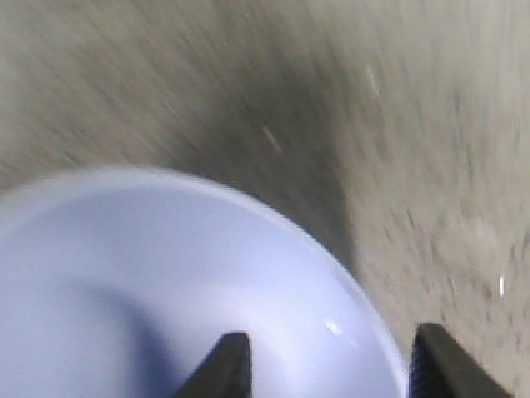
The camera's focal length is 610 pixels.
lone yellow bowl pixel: lone yellow bowl not visible
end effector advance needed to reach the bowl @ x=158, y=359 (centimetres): 10.0
